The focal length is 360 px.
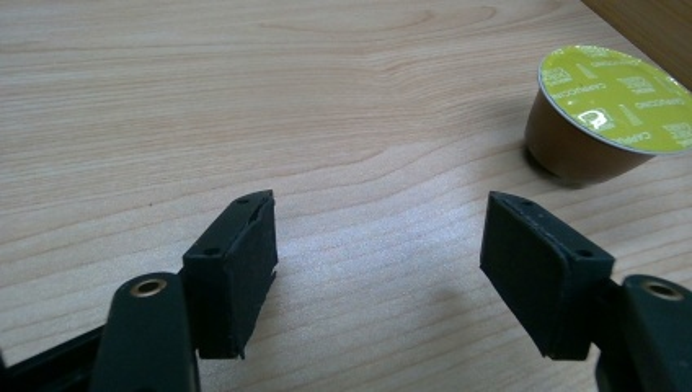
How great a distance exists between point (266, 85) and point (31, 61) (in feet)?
0.341

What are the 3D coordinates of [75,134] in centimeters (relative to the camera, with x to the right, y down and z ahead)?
(-10.5, -2.4, 13.6)

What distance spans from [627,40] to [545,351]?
0.736 feet

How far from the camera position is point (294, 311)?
10.7 centimetres

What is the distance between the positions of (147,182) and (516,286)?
12.3 centimetres

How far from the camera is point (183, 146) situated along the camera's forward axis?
0.137 metres

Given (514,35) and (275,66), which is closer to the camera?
(275,66)

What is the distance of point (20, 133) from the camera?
134 millimetres

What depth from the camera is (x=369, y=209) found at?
129mm

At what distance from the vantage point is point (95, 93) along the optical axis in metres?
0.148

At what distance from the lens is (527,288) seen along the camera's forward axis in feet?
0.251

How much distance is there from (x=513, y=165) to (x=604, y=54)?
2.00 inches

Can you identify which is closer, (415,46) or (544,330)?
(544,330)

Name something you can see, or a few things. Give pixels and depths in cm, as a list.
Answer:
- capsule (609, 115): 11.1 cm

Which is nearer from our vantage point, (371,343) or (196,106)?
(371,343)

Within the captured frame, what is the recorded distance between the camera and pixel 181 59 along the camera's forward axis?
165 millimetres

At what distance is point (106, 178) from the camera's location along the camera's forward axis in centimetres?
12.6

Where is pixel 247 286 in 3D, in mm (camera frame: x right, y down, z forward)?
(-21, 19, 75)
